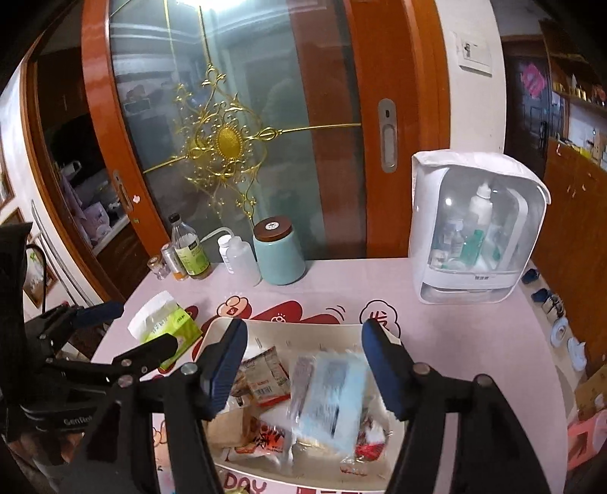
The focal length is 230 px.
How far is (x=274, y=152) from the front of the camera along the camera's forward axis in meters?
0.48

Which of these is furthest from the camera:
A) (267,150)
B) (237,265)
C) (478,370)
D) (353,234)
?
(353,234)

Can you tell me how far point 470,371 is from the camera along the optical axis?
303 millimetres

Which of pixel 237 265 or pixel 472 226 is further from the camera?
pixel 237 265

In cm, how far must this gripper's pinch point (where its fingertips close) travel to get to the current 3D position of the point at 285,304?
38.6

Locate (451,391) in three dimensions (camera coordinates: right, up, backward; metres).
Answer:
(0.054, -0.047, -0.062)

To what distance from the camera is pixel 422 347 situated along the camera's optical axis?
14.52 inches

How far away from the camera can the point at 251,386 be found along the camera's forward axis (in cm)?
29.0

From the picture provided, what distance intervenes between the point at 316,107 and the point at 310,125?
4.2 cm

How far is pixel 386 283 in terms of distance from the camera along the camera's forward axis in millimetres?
507

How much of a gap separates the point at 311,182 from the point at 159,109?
45.0 centimetres

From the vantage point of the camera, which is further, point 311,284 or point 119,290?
point 119,290

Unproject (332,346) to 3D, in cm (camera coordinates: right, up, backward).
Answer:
(4.8, -14.6, -38.2)

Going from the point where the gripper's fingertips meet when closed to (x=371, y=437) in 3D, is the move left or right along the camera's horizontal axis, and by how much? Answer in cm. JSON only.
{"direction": "right", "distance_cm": 9.1}

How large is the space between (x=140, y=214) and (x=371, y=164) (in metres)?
0.71

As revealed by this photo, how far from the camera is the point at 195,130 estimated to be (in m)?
0.45

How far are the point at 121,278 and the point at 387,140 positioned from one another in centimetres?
160.1

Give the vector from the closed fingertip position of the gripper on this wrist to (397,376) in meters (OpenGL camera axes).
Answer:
(0.033, -0.005, 0.056)

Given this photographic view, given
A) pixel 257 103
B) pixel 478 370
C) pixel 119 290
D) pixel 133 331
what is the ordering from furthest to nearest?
pixel 119 290, pixel 257 103, pixel 133 331, pixel 478 370

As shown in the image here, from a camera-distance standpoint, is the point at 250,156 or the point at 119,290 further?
the point at 119,290

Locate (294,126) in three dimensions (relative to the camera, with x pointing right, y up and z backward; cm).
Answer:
(-2.0, 29.1, -43.9)

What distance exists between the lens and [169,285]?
24.58 inches

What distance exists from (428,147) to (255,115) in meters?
0.37

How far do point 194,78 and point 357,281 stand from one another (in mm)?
618

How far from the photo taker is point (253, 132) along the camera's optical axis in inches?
17.69

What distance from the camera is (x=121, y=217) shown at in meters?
1.23

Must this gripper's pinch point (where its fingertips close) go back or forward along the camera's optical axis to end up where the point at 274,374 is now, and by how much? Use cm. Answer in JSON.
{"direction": "forward", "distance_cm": 17.9}
